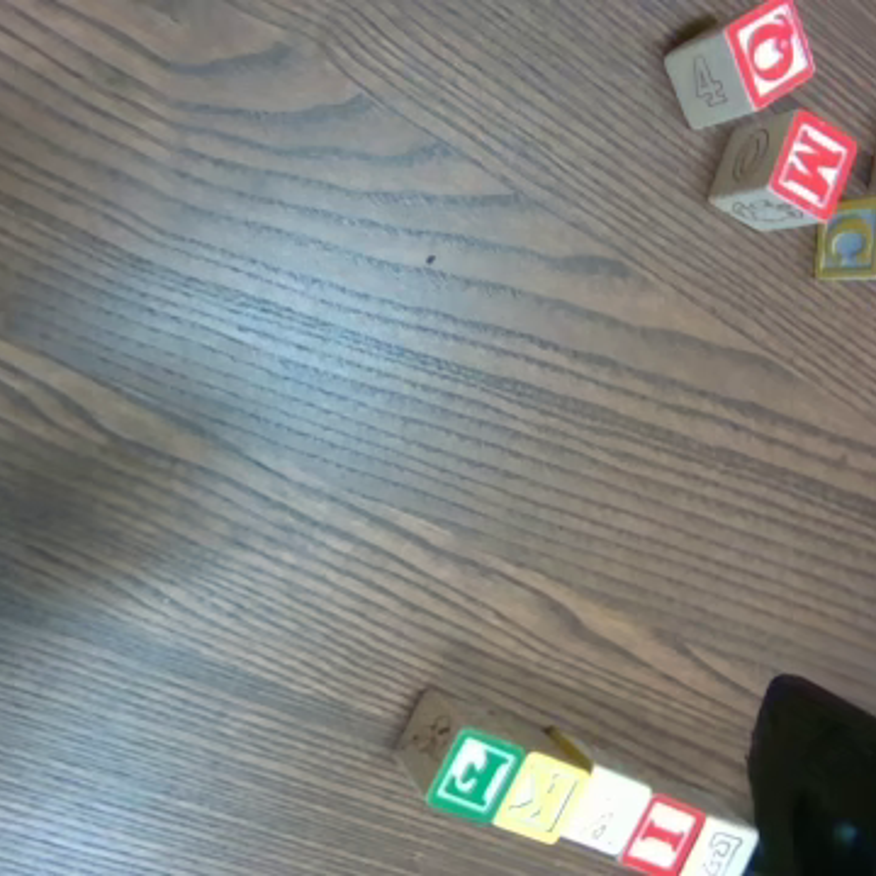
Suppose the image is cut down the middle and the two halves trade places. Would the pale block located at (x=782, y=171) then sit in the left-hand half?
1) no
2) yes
2

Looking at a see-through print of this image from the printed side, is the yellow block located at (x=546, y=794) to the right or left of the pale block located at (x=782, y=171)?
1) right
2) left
2

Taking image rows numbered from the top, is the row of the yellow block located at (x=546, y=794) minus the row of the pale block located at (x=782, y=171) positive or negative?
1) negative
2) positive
2

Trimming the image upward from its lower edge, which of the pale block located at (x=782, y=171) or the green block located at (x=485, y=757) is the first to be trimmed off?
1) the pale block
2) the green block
2

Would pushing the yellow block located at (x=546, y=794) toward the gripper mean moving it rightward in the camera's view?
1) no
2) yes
1

